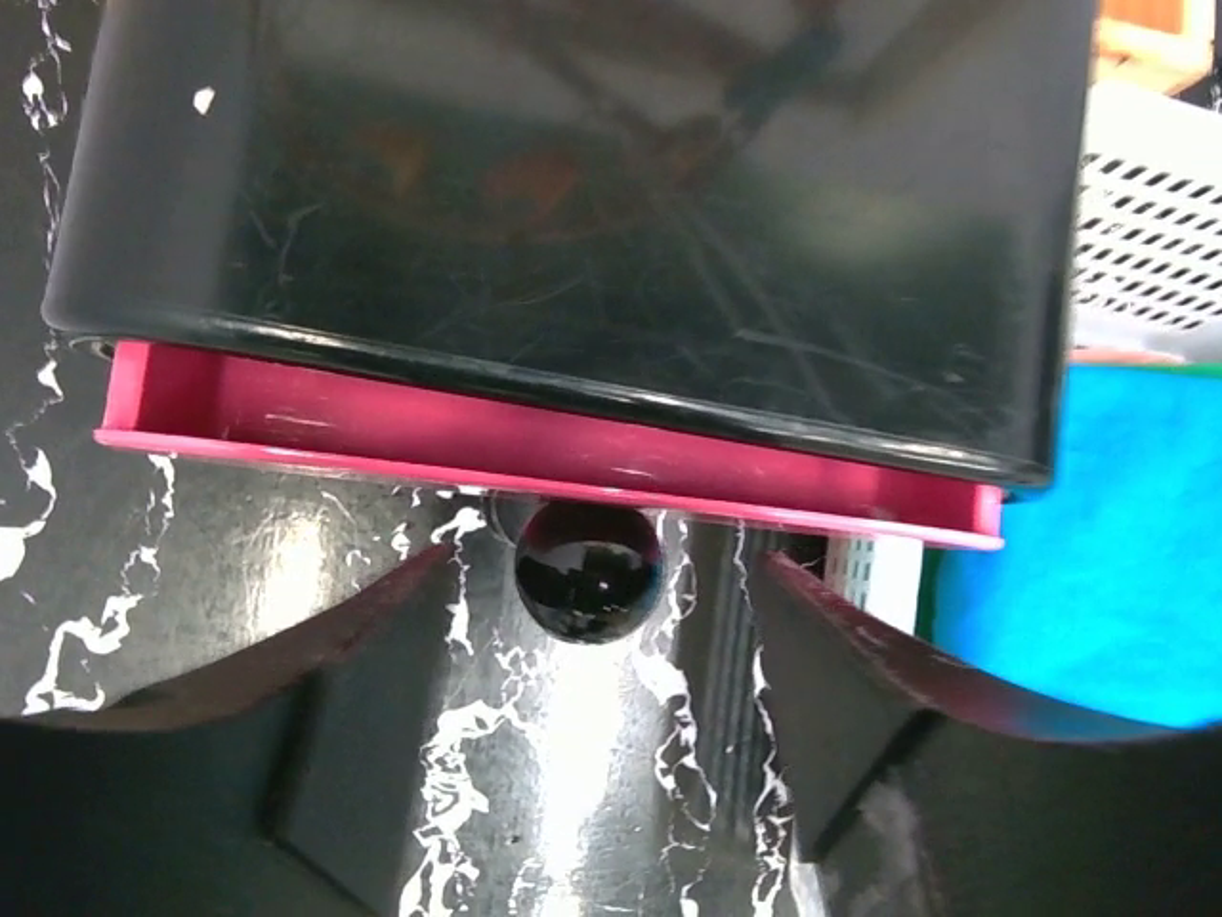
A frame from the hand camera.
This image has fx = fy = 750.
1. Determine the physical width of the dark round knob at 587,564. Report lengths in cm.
2.8
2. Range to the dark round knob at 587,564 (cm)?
14.0
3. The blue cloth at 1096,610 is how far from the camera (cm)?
24.4
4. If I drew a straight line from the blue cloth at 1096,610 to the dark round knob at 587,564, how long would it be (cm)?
19.7
